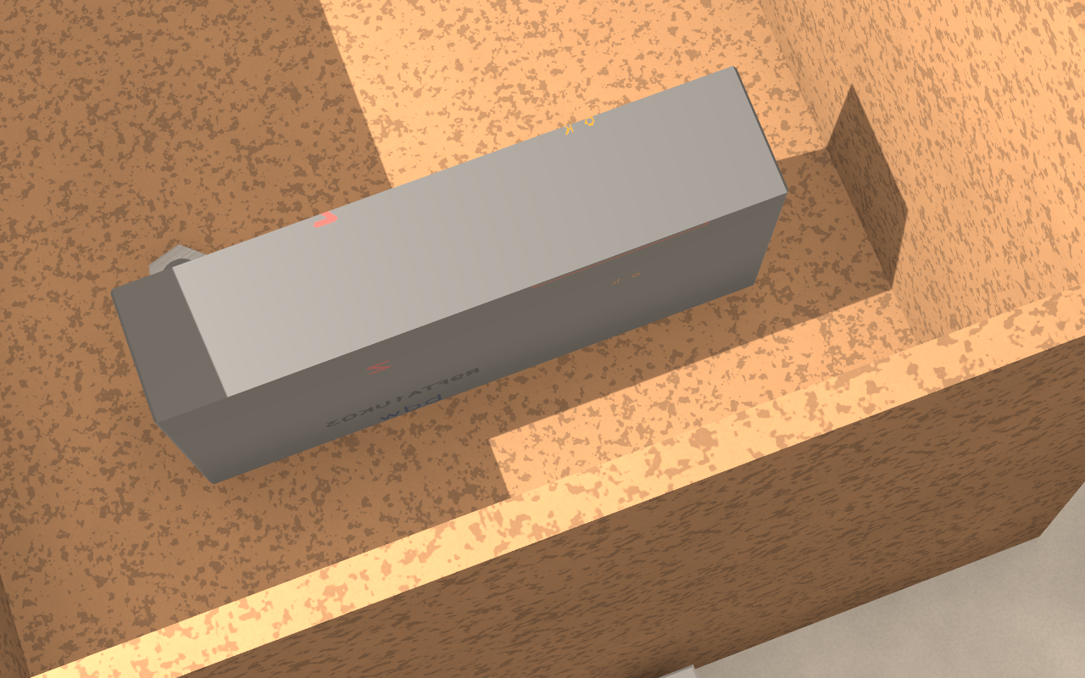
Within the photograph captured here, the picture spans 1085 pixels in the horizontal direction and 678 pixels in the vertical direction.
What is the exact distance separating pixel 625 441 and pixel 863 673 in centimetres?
9.7

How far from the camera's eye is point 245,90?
65.5 cm

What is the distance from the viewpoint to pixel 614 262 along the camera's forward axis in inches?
21.30

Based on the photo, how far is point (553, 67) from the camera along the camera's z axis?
65.4cm

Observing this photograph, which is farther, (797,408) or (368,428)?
(368,428)

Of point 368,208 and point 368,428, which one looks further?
point 368,428

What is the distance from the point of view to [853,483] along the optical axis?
43.7 centimetres

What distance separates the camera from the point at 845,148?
0.619 meters

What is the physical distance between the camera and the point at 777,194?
21.21 inches

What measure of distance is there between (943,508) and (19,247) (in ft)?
0.998

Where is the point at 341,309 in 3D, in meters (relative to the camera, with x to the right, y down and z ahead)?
(-0.052, -0.008, 0.532)

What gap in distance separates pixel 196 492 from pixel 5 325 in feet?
0.270

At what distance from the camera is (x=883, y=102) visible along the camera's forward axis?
563 millimetres

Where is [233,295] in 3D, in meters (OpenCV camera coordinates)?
(-0.080, -0.011, 0.533)

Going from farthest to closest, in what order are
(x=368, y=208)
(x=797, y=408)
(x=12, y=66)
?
1. (x=12, y=66)
2. (x=368, y=208)
3. (x=797, y=408)

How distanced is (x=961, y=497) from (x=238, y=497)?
0.223m

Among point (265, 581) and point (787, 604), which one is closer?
point (787, 604)

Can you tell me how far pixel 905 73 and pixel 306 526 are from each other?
0.220 meters

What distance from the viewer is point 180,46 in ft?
2.170

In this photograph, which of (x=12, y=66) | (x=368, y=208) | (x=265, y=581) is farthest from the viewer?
(x=12, y=66)

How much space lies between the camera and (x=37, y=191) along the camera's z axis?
646mm

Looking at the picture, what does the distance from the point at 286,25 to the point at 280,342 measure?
169 millimetres

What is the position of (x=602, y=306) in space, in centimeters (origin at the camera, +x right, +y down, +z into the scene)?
(1.7, -0.9, 58.2)
